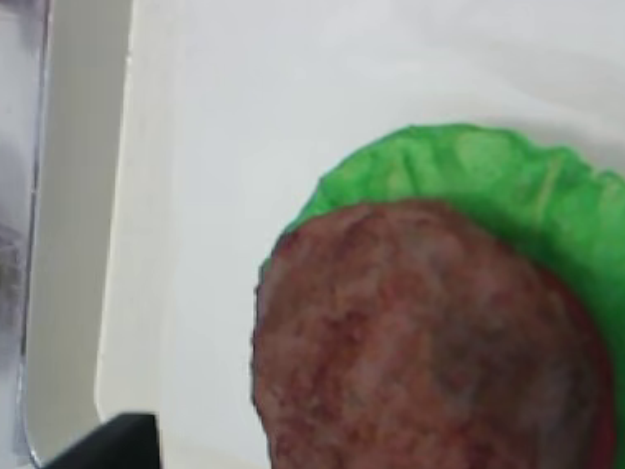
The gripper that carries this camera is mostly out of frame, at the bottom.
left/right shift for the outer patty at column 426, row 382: Right: 6 mm.
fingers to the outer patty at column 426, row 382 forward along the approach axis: 41 mm.
